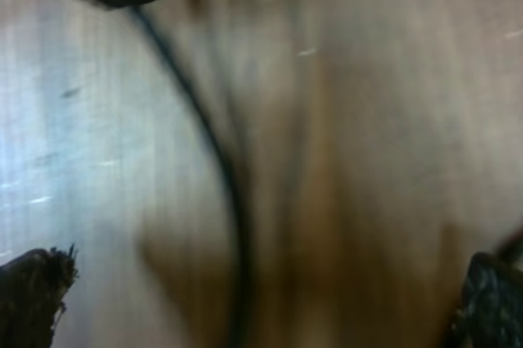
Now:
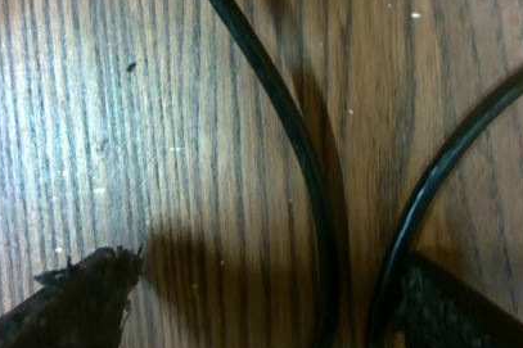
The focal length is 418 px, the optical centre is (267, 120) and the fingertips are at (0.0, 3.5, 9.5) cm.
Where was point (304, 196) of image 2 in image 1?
[223, 204]
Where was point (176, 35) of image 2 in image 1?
[108, 68]
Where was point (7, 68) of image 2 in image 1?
out of view
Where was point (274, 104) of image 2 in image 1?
[197, 126]
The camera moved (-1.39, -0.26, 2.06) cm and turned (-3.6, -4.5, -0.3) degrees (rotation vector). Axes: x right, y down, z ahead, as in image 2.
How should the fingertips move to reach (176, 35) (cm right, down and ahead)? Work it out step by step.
In image 1: (108, 68)
Lens distortion: small
With the camera's turn undone = (108, 68) rotated by (3.6, 4.5, 0.3) degrees = (144, 42)
Shift in x = 144 - 176 = -32 px
Pixels from centre = 144 - 267 = -123 px
Depth = (focal length · move right - pixels from centre · move ahead) / shift = (418 · (-1.39) - (-123) · 2.06) / (-32) = (-581.02 - (-253.38)) / (-32) = -327.64 / (-32) = 10.2 cm
Right of the camera = (x - centre x) · depth / focal length = (176 - 267) · 10.2 / 418 = -2.2 cm
Down from the camera = (y - centre y) · depth / focal length = (35 - 120) · 10.2 / 418 = -2.1 cm
From the fingertips = (right, down, depth) - fingertips = (-2.2, -2.1, 10.2) - (0.0, 3.5, 9.5) = (-2.2, -5.6, 0.7) cm
Is that point where the fingertips would close? no
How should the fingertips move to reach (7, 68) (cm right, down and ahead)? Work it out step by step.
In image 1: out of view, so can't triangulate
Depth ≈ 10.9 cm
Right of the camera = (x - centre x) · depth / focal length = (7 - 267) · 10.9 / 418 = -6.8 cm
Down from the camera = (y - centre y) · depth / focal length = (68 - 120) · 10.9 / 418 = -1.4 cm
From the fingertips = (right, down, depth) - fingertips = (-6.8, -1.4, 10.9) - (0.0, 3.5, 9.5) = (-6.8, -4.9, 1.4) cm
Is that point where the fingertips would close? no
